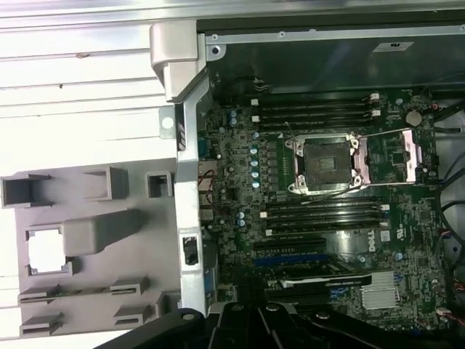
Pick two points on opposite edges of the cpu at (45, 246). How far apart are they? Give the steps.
Actual size: about 5.1 cm
Edges: (44, 230), (48, 272)
Size in pixels = sqrt((48 - 44)^2 + (272 - 230)^2) = 42 px
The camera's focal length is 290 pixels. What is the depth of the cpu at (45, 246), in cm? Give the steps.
Depth = focal length * actual size / size in pixels = 290 * 5.1 / 42 = 35.2 cm
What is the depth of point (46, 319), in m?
0.344
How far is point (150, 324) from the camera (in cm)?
10.0
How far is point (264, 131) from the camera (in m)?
0.360
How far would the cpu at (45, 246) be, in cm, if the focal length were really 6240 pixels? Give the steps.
Depth = focal length * actual size / size in pixels = 6240 * 5.1 / 42 = 757.7 cm
